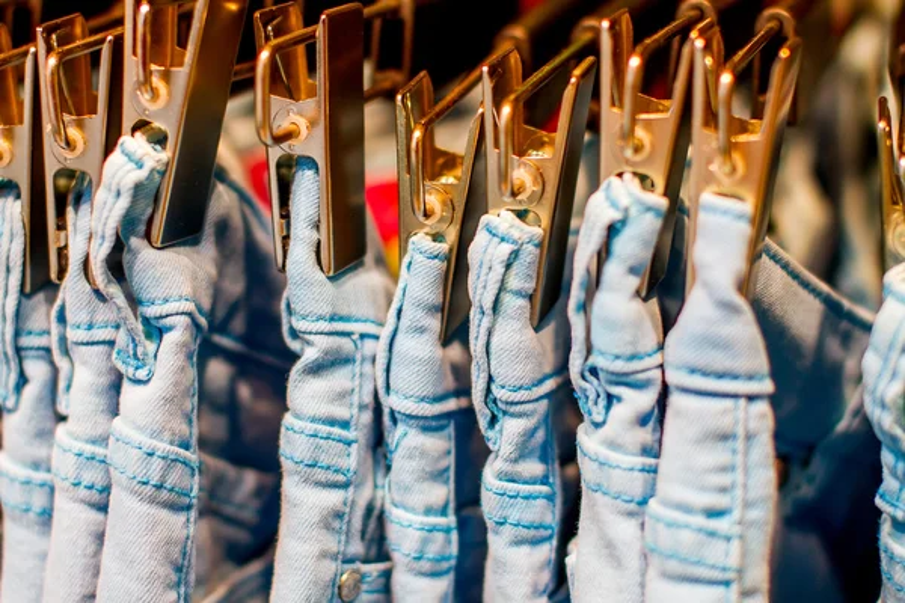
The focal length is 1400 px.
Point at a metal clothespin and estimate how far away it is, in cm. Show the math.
Location: (539, 159)
Edges: (536, 324), (545, 65)
Span in pixels = sqrt((545 - 536)**2 + (324 - 65)**2) = 259 px
Real span ~ 5.7 cm
Distance from the camera = focal length * real span / span in pixels = 1400 * 5.7 / 259 = 30.8 cm
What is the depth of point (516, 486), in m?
0.31
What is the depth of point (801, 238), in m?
0.36
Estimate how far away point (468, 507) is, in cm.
36.1
